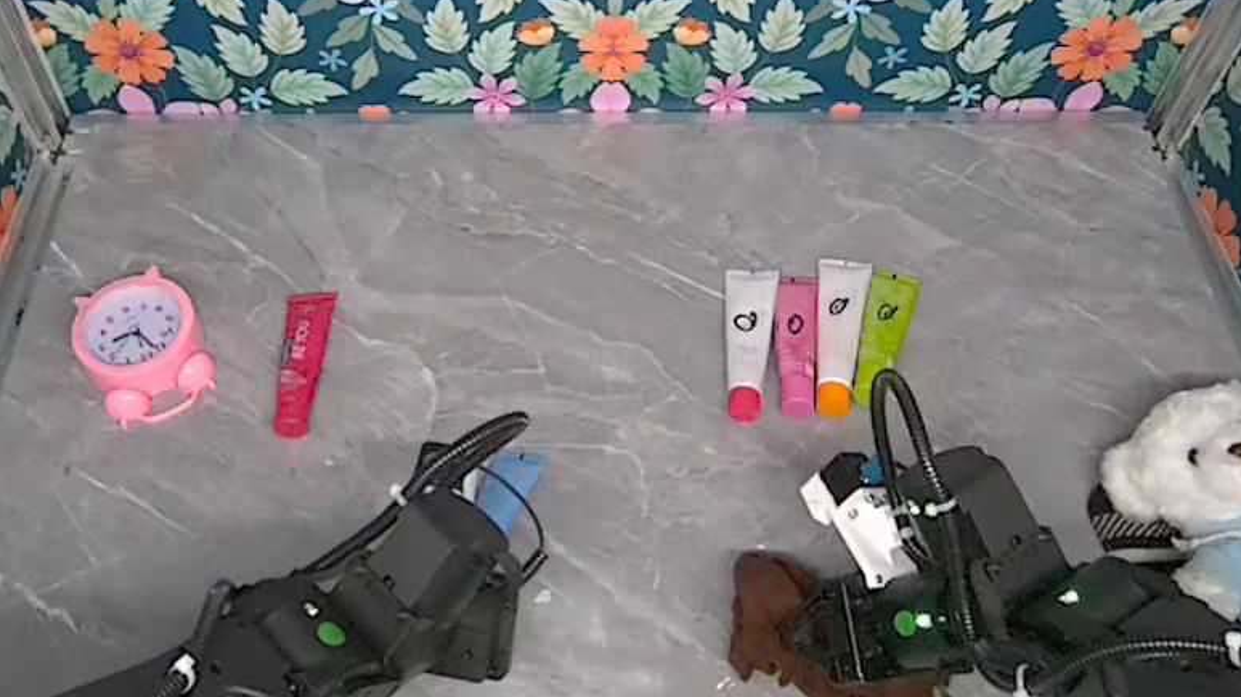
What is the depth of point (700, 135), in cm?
121.1
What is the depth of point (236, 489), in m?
0.964
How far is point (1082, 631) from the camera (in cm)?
61.3
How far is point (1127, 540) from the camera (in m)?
0.931
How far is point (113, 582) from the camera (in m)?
0.917
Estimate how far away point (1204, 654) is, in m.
0.560
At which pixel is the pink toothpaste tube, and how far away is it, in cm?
(795, 317), 105.0 cm
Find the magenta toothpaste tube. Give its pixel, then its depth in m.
(310, 320), 1.055 m
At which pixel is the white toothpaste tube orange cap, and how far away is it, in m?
(842, 288), 1.073 m
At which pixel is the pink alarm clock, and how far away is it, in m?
(138, 336), 1.022 m
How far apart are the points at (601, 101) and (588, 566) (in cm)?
51.2
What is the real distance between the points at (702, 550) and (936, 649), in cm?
23.6
